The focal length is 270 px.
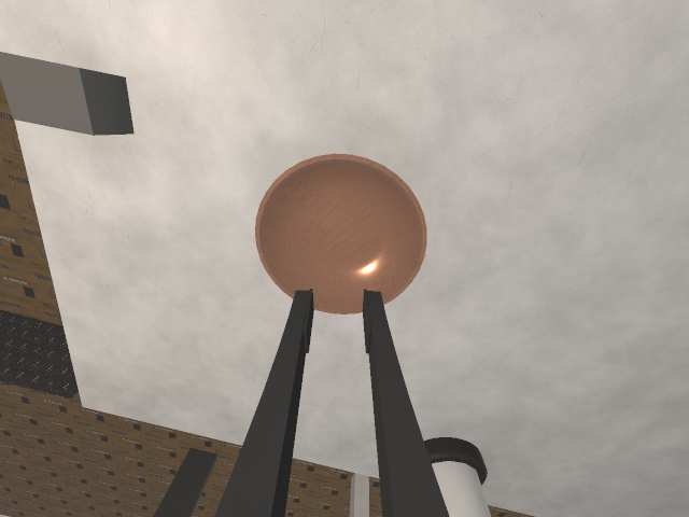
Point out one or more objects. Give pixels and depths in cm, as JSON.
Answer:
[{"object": "bowl", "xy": [340, 232], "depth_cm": 21.1}, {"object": "block", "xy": [66, 96], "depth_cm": 15.6}]

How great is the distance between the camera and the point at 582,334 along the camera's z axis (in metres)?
0.241

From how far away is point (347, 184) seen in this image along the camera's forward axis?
192 mm

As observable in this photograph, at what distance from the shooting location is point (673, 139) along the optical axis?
17.2 cm

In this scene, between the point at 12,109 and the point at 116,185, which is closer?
the point at 12,109

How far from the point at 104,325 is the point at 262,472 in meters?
0.317

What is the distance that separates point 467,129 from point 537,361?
0.225 metres

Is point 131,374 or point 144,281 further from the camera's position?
point 131,374

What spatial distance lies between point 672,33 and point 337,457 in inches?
18.59

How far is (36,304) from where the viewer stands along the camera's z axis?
1.517 m

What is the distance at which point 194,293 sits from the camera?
9.90 inches

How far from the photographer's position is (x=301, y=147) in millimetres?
189

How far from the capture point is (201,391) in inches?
12.31

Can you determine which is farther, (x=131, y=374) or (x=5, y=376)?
(x=5, y=376)

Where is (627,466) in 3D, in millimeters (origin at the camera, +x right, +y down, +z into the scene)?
(333, 245, 319)

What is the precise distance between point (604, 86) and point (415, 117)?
111 millimetres

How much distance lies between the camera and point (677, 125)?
6.63 inches

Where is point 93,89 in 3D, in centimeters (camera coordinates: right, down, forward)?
(-14.7, -9.9, 15.9)
